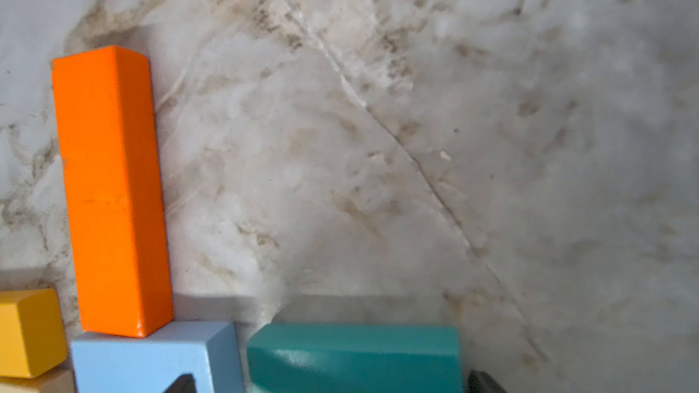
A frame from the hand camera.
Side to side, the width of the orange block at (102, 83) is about 31 millimetres.
